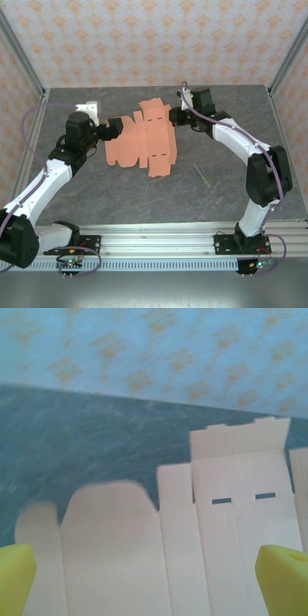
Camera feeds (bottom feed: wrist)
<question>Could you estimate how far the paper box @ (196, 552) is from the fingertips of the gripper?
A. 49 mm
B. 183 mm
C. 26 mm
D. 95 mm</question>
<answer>B</answer>
